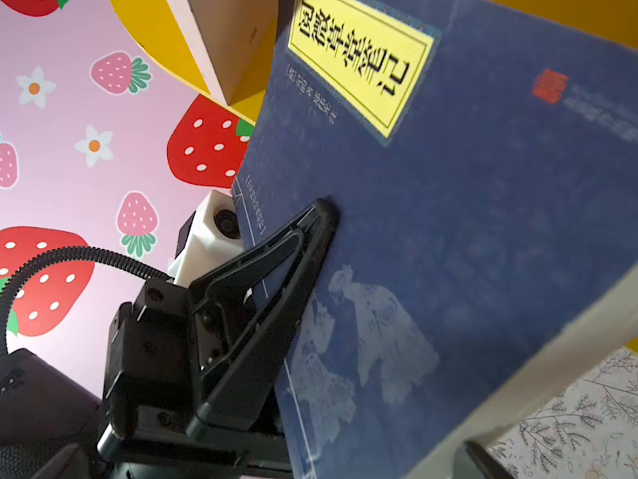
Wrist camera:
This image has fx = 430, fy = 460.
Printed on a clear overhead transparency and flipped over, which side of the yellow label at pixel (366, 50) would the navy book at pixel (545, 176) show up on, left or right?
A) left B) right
A) left
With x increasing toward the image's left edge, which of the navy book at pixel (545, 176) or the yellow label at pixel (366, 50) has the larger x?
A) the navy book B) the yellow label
B) the yellow label
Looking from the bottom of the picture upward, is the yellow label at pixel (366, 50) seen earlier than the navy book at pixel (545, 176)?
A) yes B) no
B) no
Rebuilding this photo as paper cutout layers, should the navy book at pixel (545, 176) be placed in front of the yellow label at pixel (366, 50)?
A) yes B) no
A) yes
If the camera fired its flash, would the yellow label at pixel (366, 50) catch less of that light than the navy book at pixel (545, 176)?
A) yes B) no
A) yes
